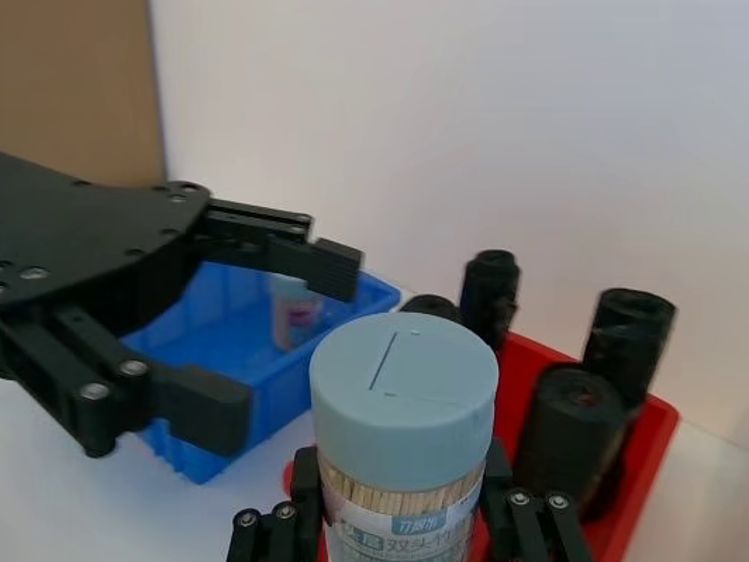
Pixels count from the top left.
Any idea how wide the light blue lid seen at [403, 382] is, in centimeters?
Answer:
4.1
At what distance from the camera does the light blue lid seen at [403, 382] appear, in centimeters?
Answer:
12.7
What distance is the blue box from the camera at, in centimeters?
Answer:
54.7
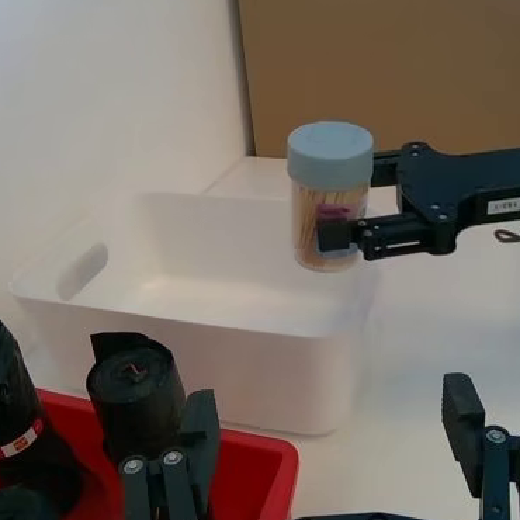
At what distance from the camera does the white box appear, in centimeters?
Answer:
62.3
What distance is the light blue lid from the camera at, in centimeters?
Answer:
30.8
